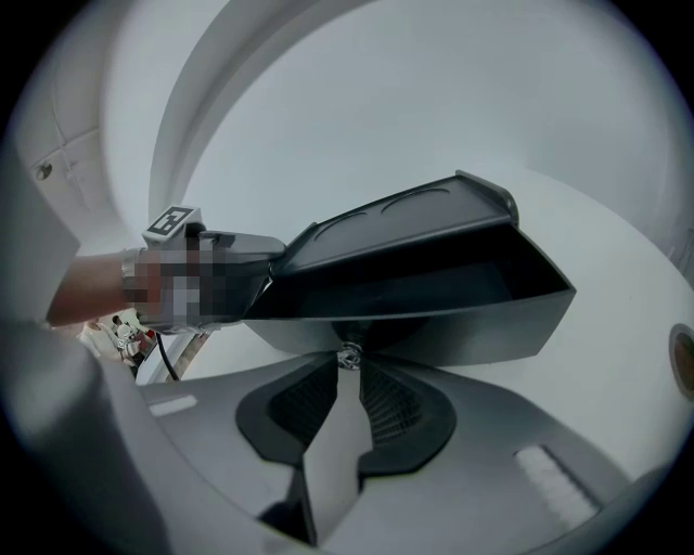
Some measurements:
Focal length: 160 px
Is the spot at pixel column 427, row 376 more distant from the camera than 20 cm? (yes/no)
no

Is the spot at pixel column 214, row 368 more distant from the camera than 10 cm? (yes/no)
yes

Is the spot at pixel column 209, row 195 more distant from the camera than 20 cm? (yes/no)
yes

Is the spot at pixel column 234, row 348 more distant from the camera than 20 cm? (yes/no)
yes

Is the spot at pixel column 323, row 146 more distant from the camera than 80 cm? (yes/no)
no

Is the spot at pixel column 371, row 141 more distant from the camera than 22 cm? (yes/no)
yes

